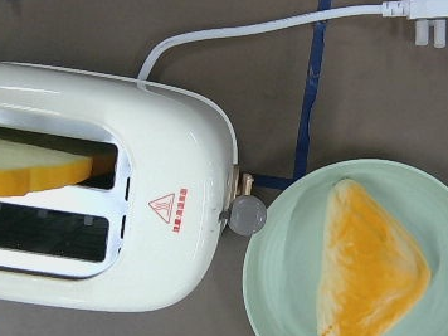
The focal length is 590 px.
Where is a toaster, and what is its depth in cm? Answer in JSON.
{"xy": [123, 242], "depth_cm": 32.6}
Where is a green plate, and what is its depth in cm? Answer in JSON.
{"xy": [283, 254], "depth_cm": 48.5}
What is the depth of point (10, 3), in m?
0.46
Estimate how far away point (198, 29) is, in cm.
46.3
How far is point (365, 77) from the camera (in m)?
0.47
